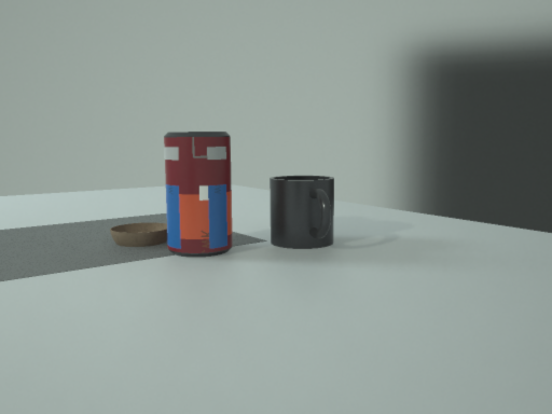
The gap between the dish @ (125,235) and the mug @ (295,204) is 11.2 cm.
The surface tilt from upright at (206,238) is 0 deg.
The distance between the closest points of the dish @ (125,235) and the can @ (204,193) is 2.2 cm.
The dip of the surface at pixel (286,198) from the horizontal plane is 90 deg.
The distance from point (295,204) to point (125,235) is 18.4 cm.
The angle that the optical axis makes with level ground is 8 deg.
